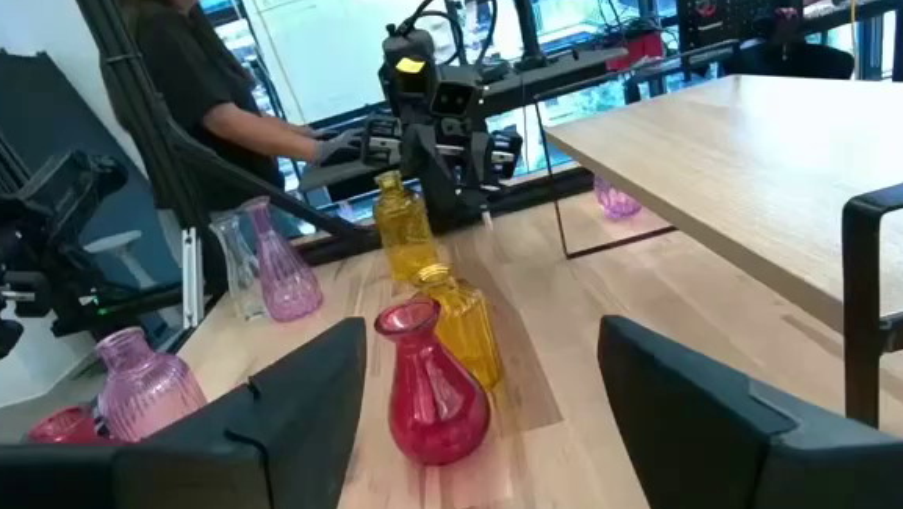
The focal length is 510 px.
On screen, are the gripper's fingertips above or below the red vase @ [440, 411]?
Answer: above
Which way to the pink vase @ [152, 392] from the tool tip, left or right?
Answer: left
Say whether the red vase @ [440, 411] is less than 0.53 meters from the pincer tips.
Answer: yes
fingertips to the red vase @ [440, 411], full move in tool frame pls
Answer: left by 10 millimeters, down by 147 millimeters and forward by 164 millimeters
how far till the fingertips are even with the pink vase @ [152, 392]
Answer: about 188 millimeters
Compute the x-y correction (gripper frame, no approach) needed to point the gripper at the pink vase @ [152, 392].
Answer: left by 203 millimeters and down by 151 millimeters
